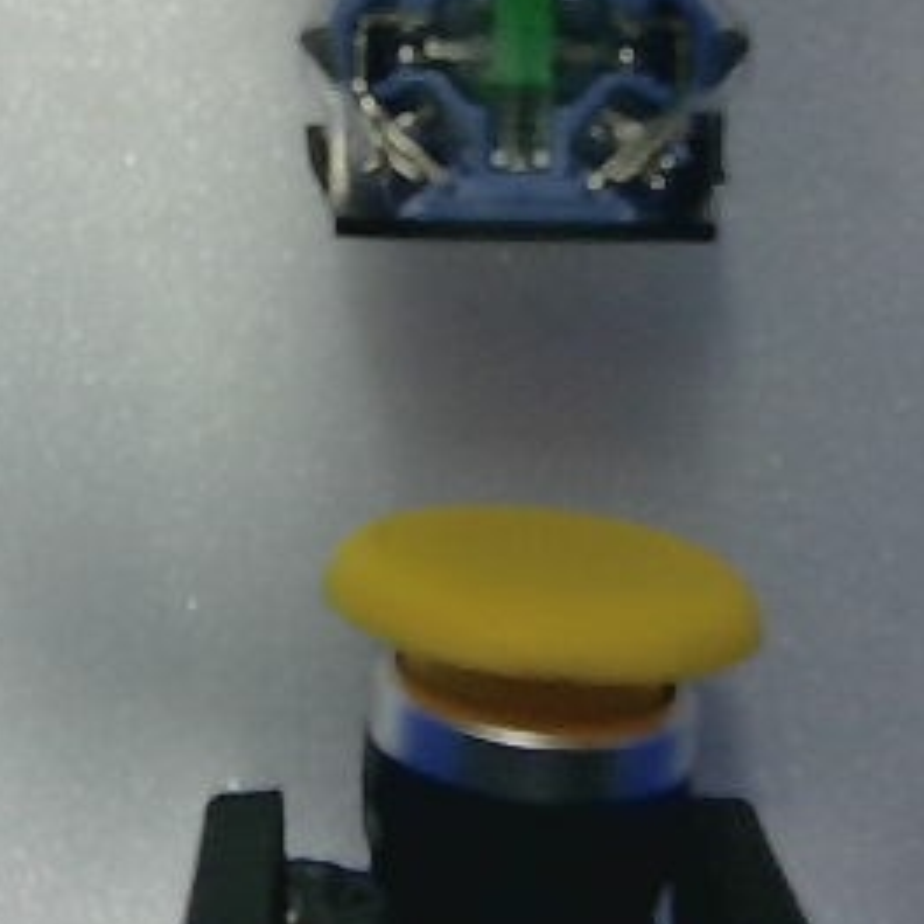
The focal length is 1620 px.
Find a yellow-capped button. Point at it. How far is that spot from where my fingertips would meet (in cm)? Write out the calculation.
Where the fingertips would meet: pixel (502, 889), depth ≈ 16.0 cm
Yellow-capped button: pixel (495, 589), depth ≈ 14.2 cm
Ahead = object depth − fingertip depth = 14.2 − 16.0 = -1.8 cm
Right of the fingertips ≈ -0.2 cm
Down from the fingertips ≈ -3.3 cm
Straight-line distance = √(ahead² + right² + down²) = √((-1.8)² + (-0.2)² + (-3.3)²) = 3.8 cm
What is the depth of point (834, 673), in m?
0.169
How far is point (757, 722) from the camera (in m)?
0.170
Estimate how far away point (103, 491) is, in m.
0.168
